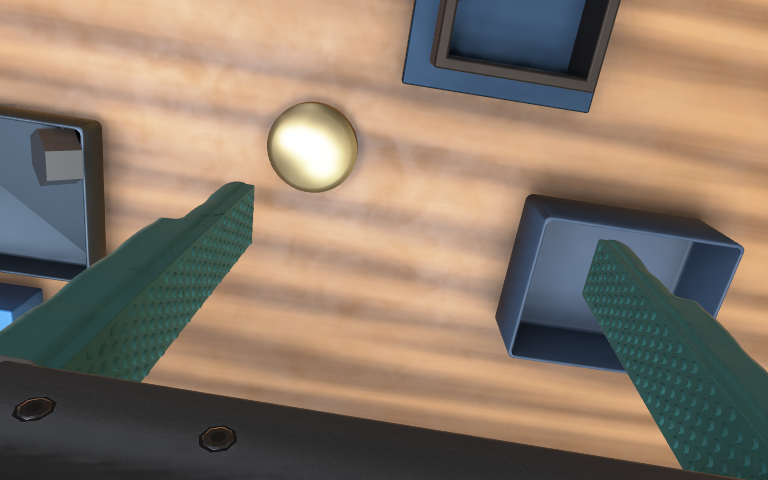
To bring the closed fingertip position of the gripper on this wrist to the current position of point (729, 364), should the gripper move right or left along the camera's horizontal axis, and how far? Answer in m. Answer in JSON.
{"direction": "right", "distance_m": 0.066}

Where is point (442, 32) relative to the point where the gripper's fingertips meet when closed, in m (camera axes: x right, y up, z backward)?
(0.022, 0.129, -0.132)

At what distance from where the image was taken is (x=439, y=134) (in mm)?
428

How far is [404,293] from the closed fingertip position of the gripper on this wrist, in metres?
0.28

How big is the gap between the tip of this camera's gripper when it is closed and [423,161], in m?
0.24

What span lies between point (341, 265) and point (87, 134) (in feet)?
0.72

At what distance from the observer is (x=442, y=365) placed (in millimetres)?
506

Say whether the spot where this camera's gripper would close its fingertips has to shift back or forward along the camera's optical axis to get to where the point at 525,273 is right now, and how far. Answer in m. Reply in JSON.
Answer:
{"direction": "forward", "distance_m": 0.207}

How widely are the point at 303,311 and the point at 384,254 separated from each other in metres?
0.09

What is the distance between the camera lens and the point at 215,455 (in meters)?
0.07

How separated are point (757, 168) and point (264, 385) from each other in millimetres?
462

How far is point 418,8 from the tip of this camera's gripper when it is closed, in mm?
233

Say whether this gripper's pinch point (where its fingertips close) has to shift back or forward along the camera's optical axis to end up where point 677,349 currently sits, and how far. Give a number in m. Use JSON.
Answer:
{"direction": "back", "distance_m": 0.071}

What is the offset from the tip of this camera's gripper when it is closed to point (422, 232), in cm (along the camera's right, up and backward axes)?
(1.8, 0.6, -25.0)

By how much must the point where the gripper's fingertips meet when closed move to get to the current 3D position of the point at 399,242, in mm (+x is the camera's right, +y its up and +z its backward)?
(-1, -2, -254)

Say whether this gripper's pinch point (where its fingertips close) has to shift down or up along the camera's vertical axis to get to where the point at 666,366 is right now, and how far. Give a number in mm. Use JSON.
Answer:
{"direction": "down", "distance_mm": 33}

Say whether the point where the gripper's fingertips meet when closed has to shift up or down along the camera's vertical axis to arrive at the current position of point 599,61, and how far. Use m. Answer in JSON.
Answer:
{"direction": "up", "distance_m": 0.113}

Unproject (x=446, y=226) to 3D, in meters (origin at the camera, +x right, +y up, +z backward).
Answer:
(0.052, 0.011, -0.456)

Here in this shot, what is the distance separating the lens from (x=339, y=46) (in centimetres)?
40.5

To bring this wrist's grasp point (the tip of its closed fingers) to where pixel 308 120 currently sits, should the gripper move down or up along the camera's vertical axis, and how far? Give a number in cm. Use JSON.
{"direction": "up", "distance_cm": 9.0}
